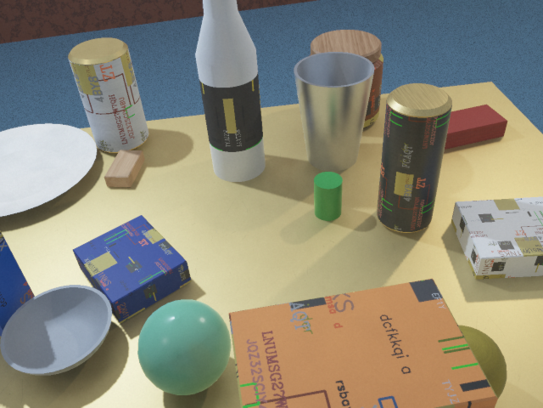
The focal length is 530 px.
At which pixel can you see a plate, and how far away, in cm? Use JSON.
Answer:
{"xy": [12, 171], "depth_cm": 62.1}

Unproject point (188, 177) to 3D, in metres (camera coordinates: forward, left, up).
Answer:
(0.598, 0.094, 0.030)

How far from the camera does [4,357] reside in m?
0.394

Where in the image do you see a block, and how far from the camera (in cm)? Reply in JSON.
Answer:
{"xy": [125, 168], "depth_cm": 59.2}

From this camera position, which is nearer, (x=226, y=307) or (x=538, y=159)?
(x=226, y=307)

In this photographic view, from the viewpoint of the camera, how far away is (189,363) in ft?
1.147

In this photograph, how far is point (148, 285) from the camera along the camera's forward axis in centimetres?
44.2

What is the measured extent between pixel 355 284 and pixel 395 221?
77 millimetres

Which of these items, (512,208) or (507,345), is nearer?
(507,345)

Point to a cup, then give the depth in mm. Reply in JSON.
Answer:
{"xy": [333, 106], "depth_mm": 527}

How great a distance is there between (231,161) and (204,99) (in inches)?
2.87

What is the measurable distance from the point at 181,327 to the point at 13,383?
0.157 m

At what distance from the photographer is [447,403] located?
20.1 cm

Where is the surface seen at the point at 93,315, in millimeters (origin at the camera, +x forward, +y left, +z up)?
(441, 149, -93)

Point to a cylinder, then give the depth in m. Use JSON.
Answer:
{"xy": [327, 195], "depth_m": 0.506}

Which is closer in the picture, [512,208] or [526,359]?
[526,359]

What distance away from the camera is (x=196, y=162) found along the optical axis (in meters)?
0.619

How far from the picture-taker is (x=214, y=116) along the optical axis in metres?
0.537

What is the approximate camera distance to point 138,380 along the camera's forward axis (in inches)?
15.77

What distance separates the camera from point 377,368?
0.703ft

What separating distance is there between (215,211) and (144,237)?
9.1 centimetres
